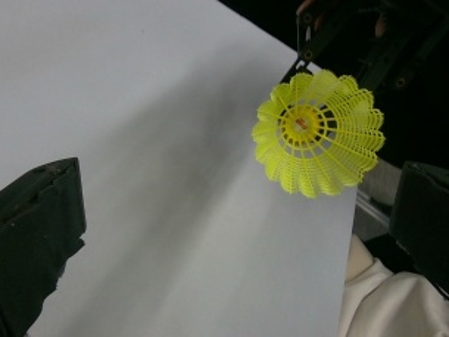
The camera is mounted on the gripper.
Gust hitting the white cloth at (x=395, y=305) on its outward-facing side: would it move left or right in the photo? -> Left
Hooking the yellow plastic shuttlecock and towing it leftward across the picture would take it which way, away from the centre or toward the centre? -> Toward the centre
